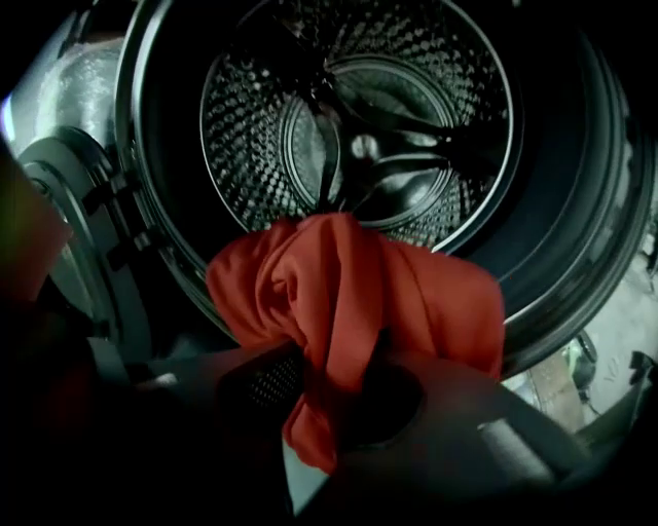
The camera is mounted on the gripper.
Under 55 centimetres from the camera, the point at (435,168)?
A. No B. Yes
B. Yes

please estimate depth for the perforated drum at (359,133)
A. 37 centimetres B. 88 centimetres C. 57 centimetres
A. 37 centimetres

Out of the point at (407,197) and the point at (450,204), which one is the farther away?
A. the point at (450,204) B. the point at (407,197)
B. the point at (407,197)

Which one is deeper in the image, the point at (434,193) or the point at (246,153)?
A. the point at (434,193) B. the point at (246,153)
A. the point at (434,193)

When you look at this picture and think about how far things are from the camera, which would you say is nearer, the point at (285,144) or the point at (339,136)?
A. the point at (285,144) B. the point at (339,136)
B. the point at (339,136)

If you stretched a string from the perforated drum at (359,133) straight to the point at (285,144), how long would it be?
A. 52 centimetres B. 77 centimetres C. 35 centimetres D. 23 centimetres
D. 23 centimetres

